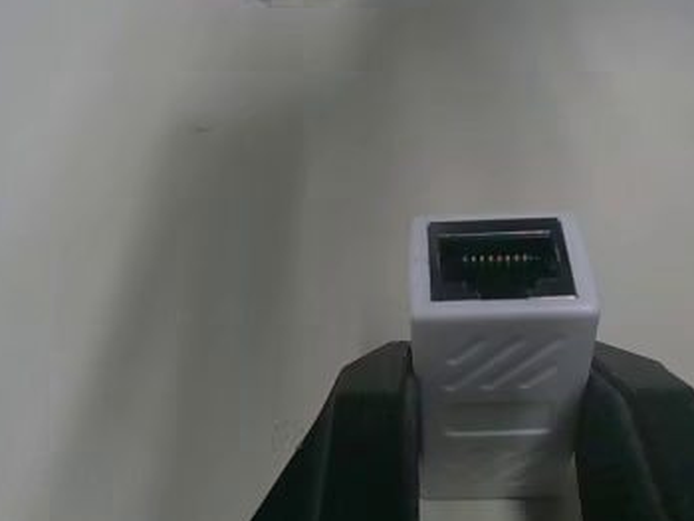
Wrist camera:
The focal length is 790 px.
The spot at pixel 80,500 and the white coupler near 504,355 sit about 6 cm from each other.
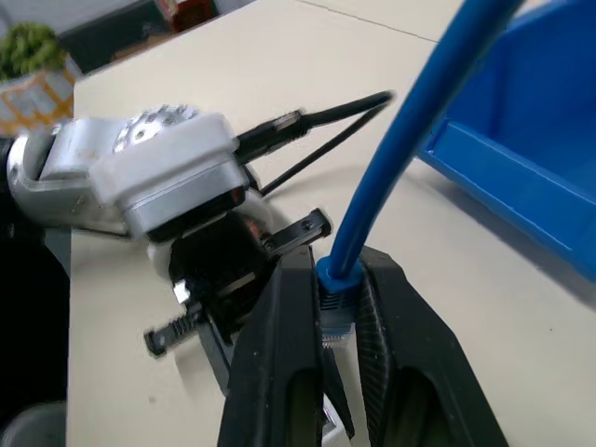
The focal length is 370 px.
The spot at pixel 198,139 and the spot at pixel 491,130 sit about 18 cm from each other.
